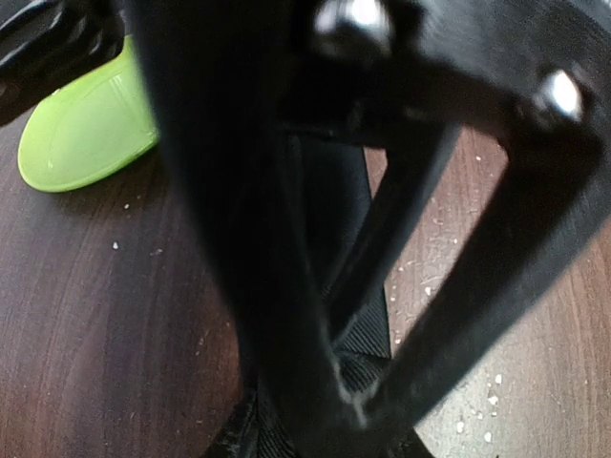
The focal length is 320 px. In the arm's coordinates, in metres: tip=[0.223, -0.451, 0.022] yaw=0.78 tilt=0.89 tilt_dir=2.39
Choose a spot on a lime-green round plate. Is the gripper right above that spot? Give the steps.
Lime-green round plate: pixel (94, 126)
Going straight down, the gripper lands at: (317, 405)
Offset right in the picture ≈ -0.147 m
Offset up in the picture ≈ 0.147 m
Picture right, in the arm's axes = (cos(yaw), sin(yaw)) = (cos(0.78), sin(0.78)) = (0.711, 0.703)
Picture up, in the arm's axes = (-sin(yaw), cos(yaw)) = (-0.703, 0.711)
Move = offset right × picture right + offset up × picture up = -0.147 × (0.711, 0.703) + 0.147 × (-0.703, 0.711) = (-0.208, 0.001) m
New position = tip + move = (0.223, -0.451) + (-0.208, 0.001) = (0.015, -0.450) m
Distance to move = √((-0.208)² + 0.001²) = 0.208 m
Lined up (within 0.02 m)? 0.208 ≥ 0.02, so no
